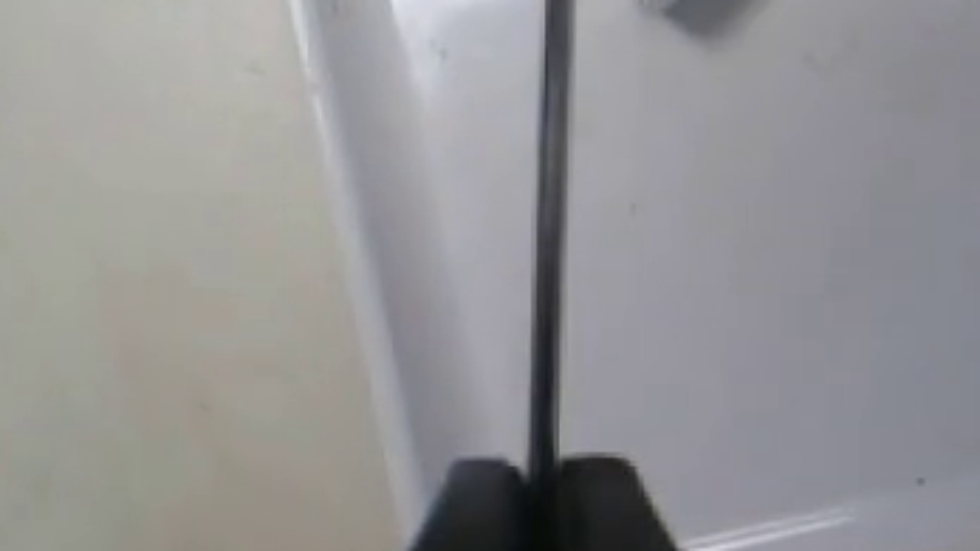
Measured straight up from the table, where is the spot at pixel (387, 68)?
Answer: about 0.0 centimeters
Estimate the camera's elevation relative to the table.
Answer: about 25.2 centimeters
